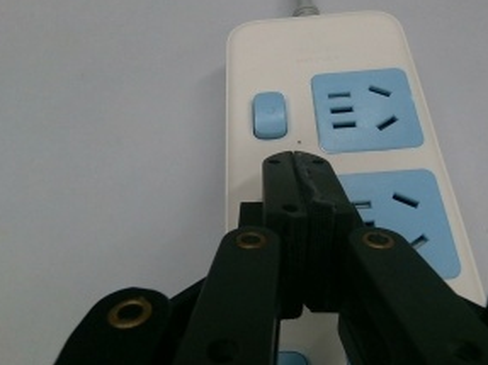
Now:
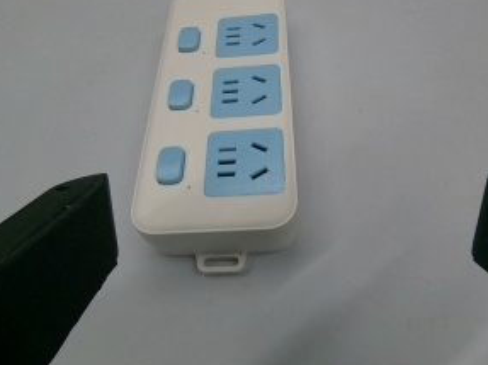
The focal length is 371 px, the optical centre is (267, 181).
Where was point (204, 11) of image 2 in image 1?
[285, 61]
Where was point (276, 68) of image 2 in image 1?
[429, 179]
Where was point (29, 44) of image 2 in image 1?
[7, 92]
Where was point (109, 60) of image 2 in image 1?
[129, 121]
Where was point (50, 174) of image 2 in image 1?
[55, 330]
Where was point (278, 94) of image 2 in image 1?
[446, 232]
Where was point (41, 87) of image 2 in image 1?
[30, 166]
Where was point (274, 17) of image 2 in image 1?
[401, 76]
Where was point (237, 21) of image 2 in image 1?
[341, 81]
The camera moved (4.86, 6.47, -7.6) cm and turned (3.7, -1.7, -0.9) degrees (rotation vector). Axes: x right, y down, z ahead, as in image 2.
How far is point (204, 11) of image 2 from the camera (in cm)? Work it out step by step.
Same point in image 1: (285, 61)
Lens distortion: small
Without the rotation = (285, 61) rotated by (-3.7, 1.7, 0.9) degrees = (297, 87)
Shift in x = 297 - 204 = 93 px
Pixels from centre = 297 - 267 = 30 px
Depth = (focal length * move right - pixels from centre * move ahead) / shift = (371 * 4.86 - 30 * (-7.6)) / 93 = (1803.06 - (-228)) / 93 = 2031.06 / 93 = 21.8 cm
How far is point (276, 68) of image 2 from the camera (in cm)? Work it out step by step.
Same point in image 1: (429, 179)
Lens distortion: small
Without the rotation = (429, 179) rotated by (-3.7, 1.7, 0.9) degrees = (442, 206)
Shift in x = 442 - 276 = 166 px
Pixels from centre = 442 - 267 = 175 px
Depth = (focal length * move right - pixels from centre * move ahead) / shift = (371 * 4.86 - 175 * (-7.6)) / 166 = (1803.06 - (-1330)) / 166 = 3133.06 / 166 = 18.9 cm
